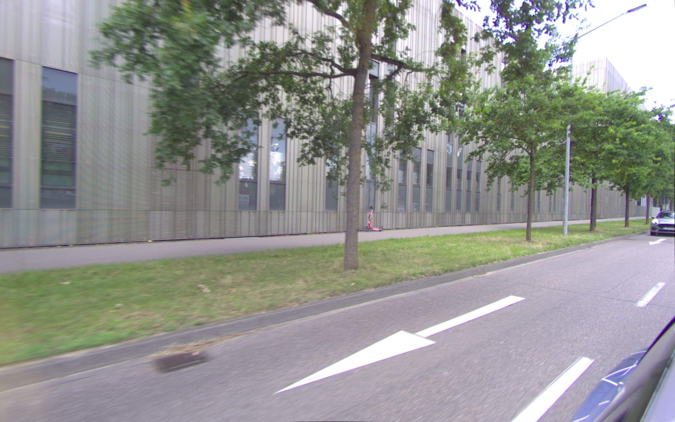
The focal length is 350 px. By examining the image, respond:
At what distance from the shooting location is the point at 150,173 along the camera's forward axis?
1100cm

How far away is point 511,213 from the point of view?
28.7 metres

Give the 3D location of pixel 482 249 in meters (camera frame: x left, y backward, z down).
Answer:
(-4.73, -11.06, 1.29)

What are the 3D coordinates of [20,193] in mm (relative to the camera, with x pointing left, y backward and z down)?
(8084, -9040, -337)

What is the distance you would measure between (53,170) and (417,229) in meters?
15.8

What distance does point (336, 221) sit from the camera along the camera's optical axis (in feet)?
53.5

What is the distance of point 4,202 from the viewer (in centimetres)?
890

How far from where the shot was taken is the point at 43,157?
31.0ft

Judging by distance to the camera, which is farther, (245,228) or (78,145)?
(245,228)

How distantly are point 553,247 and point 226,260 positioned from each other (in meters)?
10.7

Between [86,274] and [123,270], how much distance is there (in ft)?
2.00

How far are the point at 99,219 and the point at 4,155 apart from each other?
2.57 meters

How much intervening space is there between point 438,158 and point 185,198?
1543cm

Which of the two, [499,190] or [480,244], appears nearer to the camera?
[480,244]

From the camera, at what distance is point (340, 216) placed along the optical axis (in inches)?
647

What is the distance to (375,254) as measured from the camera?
1004 cm

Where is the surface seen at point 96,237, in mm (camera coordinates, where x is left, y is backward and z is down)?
(6877, -10134, 846)

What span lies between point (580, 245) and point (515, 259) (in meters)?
5.83

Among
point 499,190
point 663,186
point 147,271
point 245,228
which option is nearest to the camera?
point 147,271

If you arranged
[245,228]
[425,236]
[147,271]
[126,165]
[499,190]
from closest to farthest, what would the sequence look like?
[147,271] < [126,165] < [245,228] < [425,236] < [499,190]

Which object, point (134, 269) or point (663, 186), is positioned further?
point (663, 186)

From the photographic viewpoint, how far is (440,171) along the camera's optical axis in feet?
71.4

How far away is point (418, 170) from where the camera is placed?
2058 cm
